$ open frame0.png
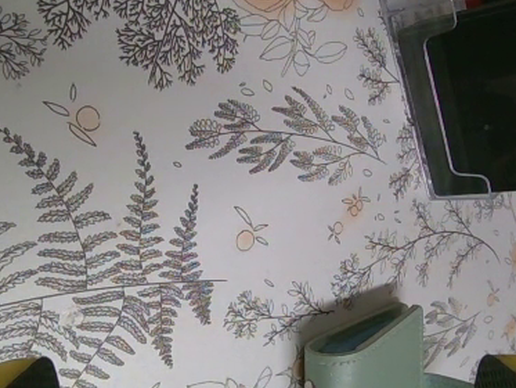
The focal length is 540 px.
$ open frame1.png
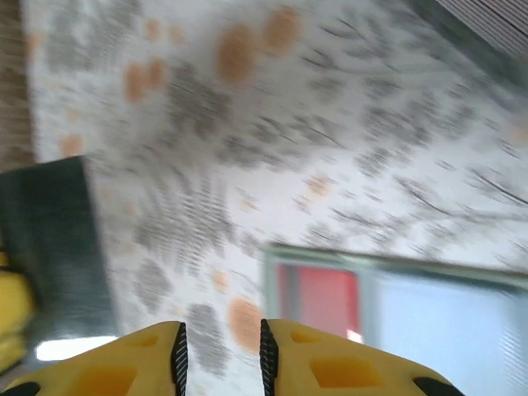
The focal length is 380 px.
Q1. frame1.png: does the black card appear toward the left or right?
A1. left

